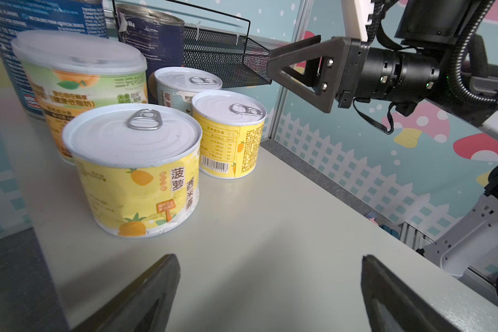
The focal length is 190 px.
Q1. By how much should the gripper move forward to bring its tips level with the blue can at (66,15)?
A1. 13.7 centimeters more.

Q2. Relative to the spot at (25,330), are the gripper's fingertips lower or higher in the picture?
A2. The gripper's fingertips are higher in the picture.

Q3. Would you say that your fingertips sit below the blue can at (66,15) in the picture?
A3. Yes.

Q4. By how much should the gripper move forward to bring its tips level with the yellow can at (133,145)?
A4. 4.3 centimeters more.

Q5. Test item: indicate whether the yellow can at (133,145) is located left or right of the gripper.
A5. Should be left.

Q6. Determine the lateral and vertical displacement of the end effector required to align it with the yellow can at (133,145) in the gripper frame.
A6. The gripper should go 8.0 centimeters left and 4.5 centimeters up.

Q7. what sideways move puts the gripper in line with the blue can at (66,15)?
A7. Just about 17.3 centimeters left.

